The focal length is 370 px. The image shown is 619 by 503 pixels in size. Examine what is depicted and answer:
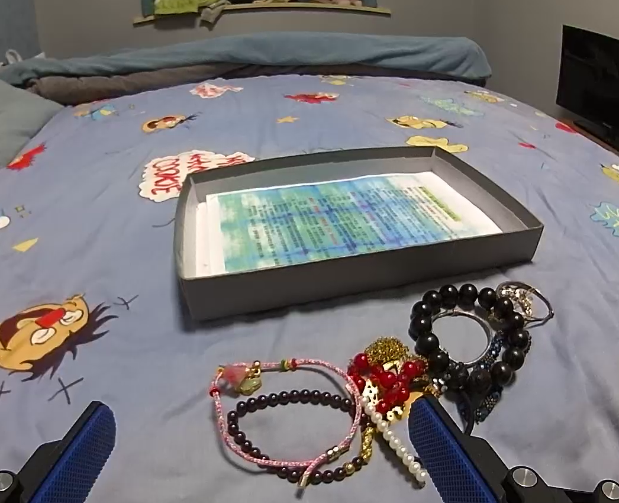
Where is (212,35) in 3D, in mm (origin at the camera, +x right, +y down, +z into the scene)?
(-549, -1388, 1953)

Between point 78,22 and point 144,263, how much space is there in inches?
93.29

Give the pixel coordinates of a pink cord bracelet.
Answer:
[233,431]

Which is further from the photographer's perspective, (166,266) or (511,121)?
(511,121)

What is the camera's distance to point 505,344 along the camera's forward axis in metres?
0.21

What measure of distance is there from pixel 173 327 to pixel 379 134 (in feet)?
1.52

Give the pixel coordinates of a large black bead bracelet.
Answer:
(470, 337)

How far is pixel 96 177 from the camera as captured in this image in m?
0.45

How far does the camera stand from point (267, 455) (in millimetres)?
156

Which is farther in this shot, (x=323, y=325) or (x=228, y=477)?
(x=323, y=325)

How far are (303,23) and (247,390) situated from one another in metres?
2.42

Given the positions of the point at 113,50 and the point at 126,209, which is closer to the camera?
the point at 126,209

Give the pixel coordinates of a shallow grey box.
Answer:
(345, 289)

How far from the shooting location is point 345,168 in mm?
405

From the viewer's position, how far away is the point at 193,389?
7.13 inches

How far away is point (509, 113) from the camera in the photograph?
0.81 m

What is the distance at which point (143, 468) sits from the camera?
0.14 metres

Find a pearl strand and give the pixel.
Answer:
[396,446]

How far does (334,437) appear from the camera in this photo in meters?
0.17

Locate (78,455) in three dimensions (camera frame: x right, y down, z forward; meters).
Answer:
(-0.058, 0.051, 0.068)

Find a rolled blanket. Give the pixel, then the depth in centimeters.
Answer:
(263,55), 109.3 centimeters

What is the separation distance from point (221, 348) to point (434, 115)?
0.70 metres

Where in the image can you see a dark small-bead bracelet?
(292, 399)
